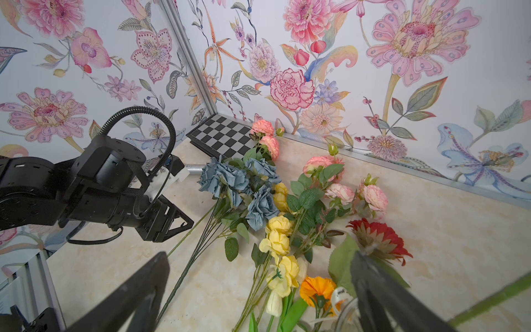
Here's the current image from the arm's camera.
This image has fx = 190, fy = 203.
**Question:** Tool tip moves 0.08 metres along its heading. Still short of the red bloom seen at [379, 239] afterwards?
**Answer:** Yes

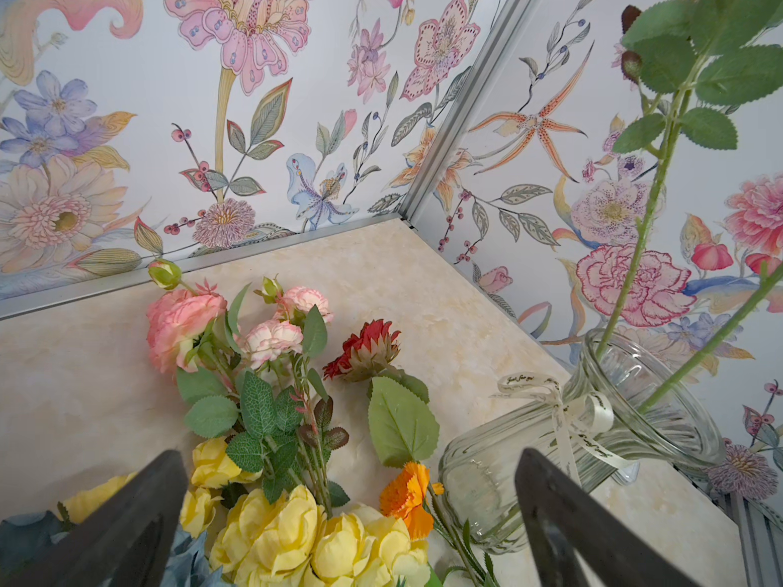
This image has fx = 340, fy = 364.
**Question:** Tool tip moves 0.1 metres along its heading. Still short of the red bloom seen at [371, 349] afterwards?
**Answer:** Yes

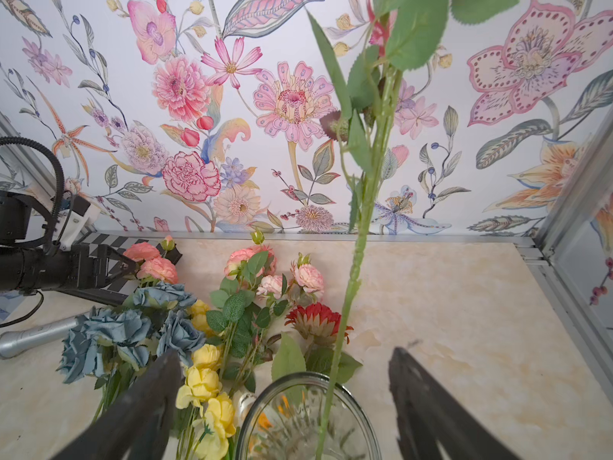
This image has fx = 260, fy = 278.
**Question:** Tool tip moves 0.5 metres along its heading. Still short of the red bloom seen at [322, 326] afterwards?
**Answer:** No

